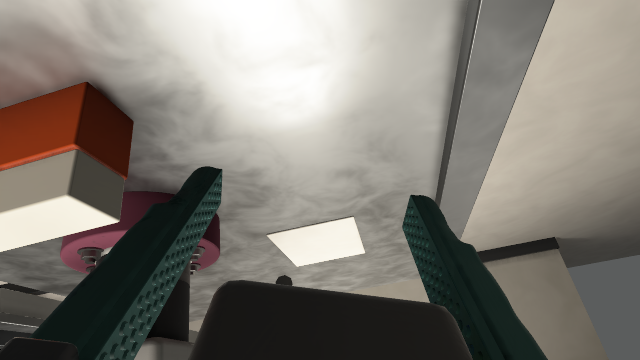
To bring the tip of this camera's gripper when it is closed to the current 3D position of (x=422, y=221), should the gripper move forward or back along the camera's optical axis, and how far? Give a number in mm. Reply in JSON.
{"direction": "back", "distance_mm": 23}

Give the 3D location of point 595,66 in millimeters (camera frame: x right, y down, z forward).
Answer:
(1201, -495, 1673)

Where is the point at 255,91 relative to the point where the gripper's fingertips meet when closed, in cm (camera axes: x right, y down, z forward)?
(-4.8, -7.7, 13.1)

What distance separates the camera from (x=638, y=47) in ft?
5.263

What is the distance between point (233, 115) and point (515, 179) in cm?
267.5

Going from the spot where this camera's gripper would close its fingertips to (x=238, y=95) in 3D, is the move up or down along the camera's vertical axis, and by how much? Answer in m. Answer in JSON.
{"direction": "up", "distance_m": 0.074}

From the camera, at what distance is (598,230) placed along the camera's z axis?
13.276 feet

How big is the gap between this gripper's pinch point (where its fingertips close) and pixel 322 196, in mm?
309

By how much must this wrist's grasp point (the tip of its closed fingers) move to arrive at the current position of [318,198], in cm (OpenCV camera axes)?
(0.0, 1.5, 31.2)

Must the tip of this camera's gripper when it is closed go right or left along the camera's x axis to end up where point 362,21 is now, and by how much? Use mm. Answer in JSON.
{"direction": "right", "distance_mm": 31}

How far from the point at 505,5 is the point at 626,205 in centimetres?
415.8

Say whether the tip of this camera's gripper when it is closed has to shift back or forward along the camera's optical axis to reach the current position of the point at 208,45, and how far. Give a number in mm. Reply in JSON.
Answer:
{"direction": "forward", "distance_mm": 87}

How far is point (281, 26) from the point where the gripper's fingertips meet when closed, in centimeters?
13.8

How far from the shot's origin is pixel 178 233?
0.114 meters

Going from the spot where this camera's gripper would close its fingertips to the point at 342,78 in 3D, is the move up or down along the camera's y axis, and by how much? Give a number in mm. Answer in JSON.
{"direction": "up", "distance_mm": 88}

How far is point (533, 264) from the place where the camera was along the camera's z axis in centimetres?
398.0

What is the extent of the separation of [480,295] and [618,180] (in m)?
3.544

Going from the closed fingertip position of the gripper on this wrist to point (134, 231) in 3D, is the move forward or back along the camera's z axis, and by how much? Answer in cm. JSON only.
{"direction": "back", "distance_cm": 5.8}

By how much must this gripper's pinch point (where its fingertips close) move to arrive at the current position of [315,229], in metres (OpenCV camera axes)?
(-0.004, 0.064, 0.394)

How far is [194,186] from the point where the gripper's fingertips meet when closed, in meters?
0.052
